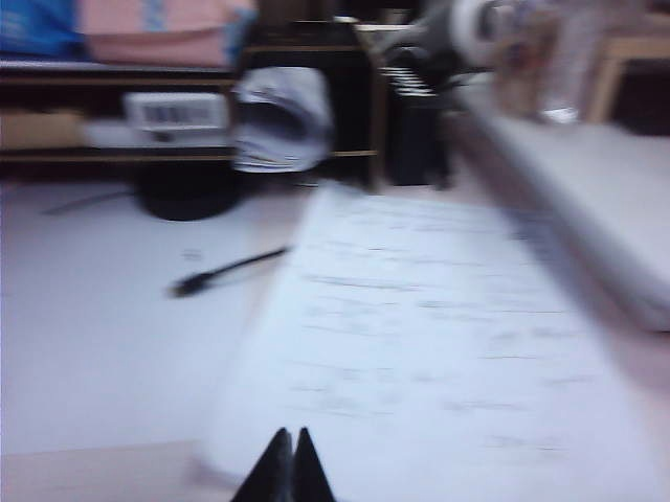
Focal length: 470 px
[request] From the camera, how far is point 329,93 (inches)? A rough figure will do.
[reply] 20 inches
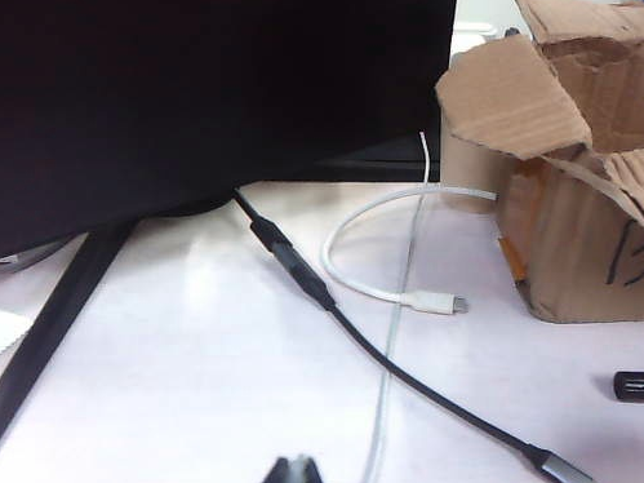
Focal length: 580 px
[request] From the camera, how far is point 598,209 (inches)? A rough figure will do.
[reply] 12 inches
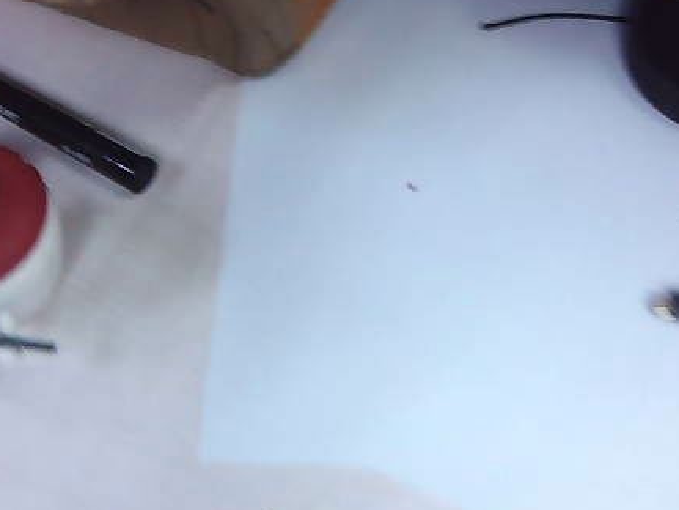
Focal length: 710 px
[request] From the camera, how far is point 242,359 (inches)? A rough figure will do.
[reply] 12 inches
